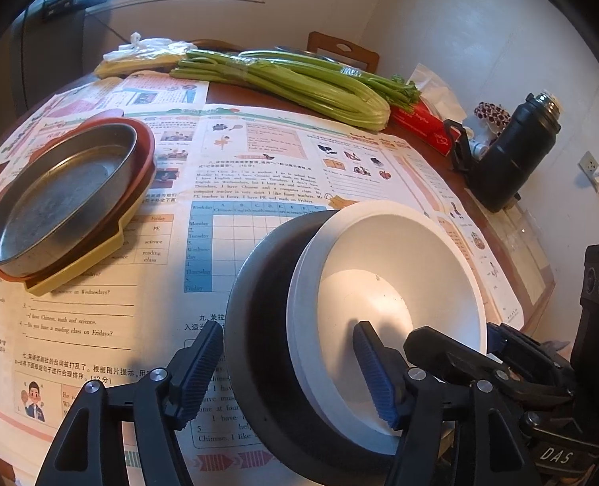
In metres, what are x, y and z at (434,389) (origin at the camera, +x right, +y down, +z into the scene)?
(0.045, 0.047, 0.061)

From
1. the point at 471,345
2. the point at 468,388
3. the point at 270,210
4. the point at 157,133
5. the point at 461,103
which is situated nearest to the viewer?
the point at 468,388

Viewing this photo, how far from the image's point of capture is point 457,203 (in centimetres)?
32.4

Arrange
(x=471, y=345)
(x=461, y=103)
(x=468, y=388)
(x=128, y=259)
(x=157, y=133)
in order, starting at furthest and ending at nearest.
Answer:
(x=461, y=103), (x=157, y=133), (x=128, y=259), (x=471, y=345), (x=468, y=388)

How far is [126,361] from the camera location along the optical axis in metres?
0.091

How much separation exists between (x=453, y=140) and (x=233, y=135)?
382 millimetres

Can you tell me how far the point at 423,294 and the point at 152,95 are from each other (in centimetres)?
41.2

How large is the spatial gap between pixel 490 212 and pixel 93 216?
1.877 feet

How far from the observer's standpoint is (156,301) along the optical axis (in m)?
0.116

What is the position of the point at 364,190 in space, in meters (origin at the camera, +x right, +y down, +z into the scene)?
(0.066, -0.054, 0.240)

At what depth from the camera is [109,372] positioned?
8.3 centimetres

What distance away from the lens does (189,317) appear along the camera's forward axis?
117 millimetres

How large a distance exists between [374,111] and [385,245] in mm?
304

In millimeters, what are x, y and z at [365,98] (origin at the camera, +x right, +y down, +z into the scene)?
(104, -228, 327)

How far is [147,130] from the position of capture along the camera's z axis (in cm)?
14.1

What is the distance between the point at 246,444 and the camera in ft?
0.281

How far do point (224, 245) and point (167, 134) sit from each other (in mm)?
162

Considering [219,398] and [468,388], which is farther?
[219,398]

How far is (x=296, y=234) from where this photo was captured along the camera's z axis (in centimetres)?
11.5

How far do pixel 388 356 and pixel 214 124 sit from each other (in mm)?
272

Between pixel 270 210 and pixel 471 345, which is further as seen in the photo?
pixel 270 210

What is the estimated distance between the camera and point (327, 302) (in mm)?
121
